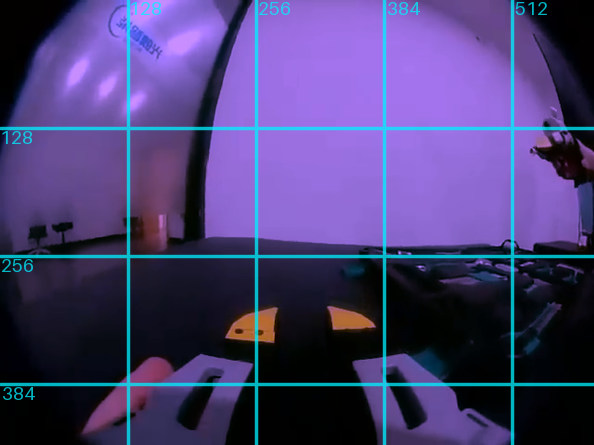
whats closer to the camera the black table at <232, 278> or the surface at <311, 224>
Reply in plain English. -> The nearer to the camera, of the black table at <232, 278> and the surface at <311, 224>, is the black table at <232, 278>.
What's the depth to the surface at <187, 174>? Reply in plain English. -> The surface at <187, 174> appears at a camera distance of 57.6 centimetres.
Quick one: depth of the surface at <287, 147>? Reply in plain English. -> From the lens, the surface at <287, 147> is about 61.4 centimetres away.
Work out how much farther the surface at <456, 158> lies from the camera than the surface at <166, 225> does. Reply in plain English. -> Seen from the camera, the surface at <456, 158> lies further off than the surface at <166, 225> by about 8.2 centimetres.
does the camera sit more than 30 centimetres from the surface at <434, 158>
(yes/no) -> yes
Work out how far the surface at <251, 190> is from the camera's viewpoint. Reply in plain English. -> The camera is separated from the surface at <251, 190> by 63.1 centimetres.
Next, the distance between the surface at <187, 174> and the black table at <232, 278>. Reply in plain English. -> The estimated distance from the black table at <232, 278> to the surface at <187, 174> is 54.2 centimetres.
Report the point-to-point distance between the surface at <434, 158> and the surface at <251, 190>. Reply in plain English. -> As the crow flies, the surface at <434, 158> to the surface at <251, 190> is 68.4 centimetres.
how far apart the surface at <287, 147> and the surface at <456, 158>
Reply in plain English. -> Taking depth into account, the surface at <287, 147> and the surface at <456, 158> are 67.2 centimetres apart.
